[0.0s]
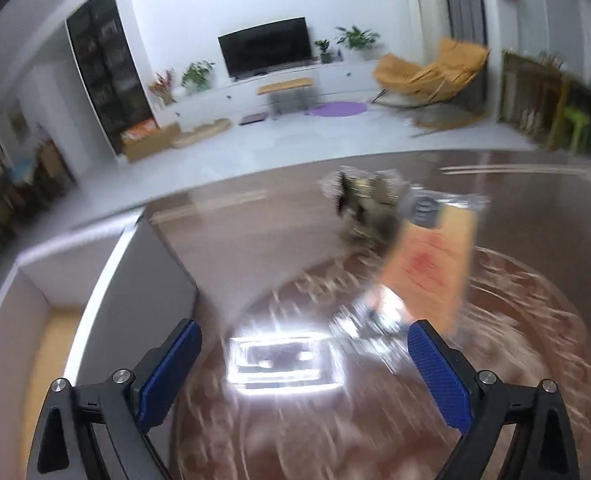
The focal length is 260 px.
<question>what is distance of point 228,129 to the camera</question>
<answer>About 2.36 m from the camera.</answer>
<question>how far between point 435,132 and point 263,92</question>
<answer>~1.51 m</answer>
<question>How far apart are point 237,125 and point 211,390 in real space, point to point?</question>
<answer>Around 2.63 m.</answer>
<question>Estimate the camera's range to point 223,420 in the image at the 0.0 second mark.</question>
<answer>Point 223,420 in the image at the 0.0 second mark sits about 0.14 m away.</answer>
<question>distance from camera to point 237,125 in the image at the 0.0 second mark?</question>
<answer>It's 2.40 m away.</answer>
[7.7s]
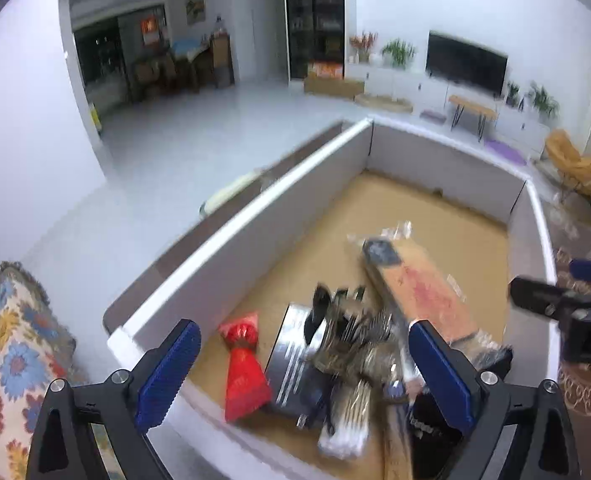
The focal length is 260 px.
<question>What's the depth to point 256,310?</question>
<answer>Around 0.29 m.</answer>
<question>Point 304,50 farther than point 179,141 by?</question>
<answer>0.66 m.</answer>
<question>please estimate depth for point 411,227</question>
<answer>I'd say 0.37 m.</answer>
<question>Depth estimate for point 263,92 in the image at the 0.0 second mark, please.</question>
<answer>Roughly 2.07 m.</answer>
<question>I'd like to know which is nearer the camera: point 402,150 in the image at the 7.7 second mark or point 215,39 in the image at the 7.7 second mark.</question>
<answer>Point 402,150 in the image at the 7.7 second mark is closer.</answer>
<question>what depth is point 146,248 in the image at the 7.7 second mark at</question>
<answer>It's about 1.19 m away.</answer>
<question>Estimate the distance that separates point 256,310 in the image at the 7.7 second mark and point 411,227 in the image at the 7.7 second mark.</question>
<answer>~0.26 m</answer>
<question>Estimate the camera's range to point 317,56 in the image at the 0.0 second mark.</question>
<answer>Close to 2.16 m.</answer>
